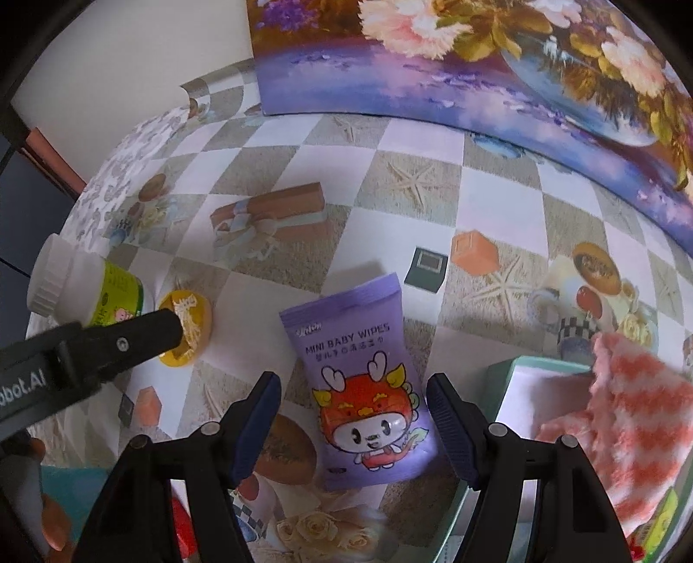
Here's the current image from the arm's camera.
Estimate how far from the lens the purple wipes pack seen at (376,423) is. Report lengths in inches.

The camera is 4.3 inches from the purple wipes pack seen at (376,423).

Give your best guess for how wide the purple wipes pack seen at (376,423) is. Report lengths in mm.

Somewhere near 49 millimetres.

